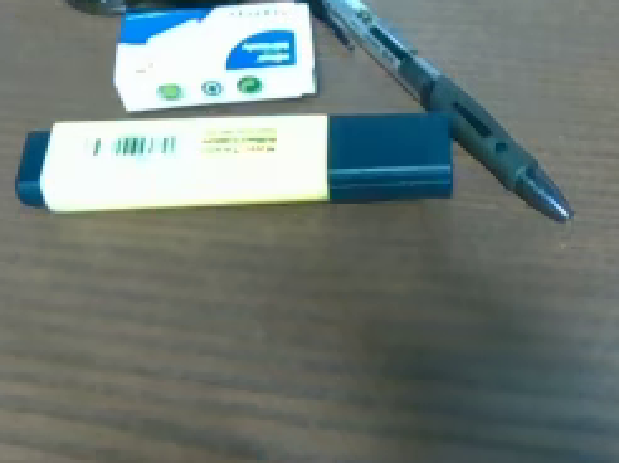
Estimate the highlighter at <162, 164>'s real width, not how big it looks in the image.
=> Around 2.5 centimetres.
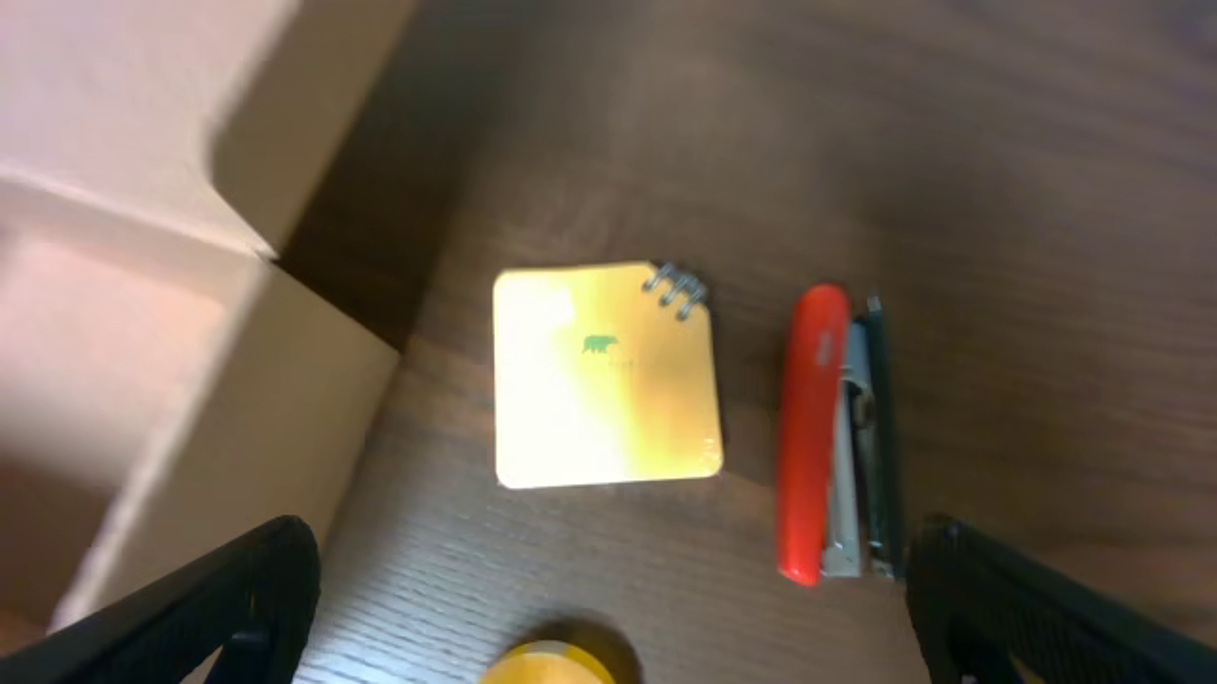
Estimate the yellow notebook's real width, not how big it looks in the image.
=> Around 7.9 centimetres.
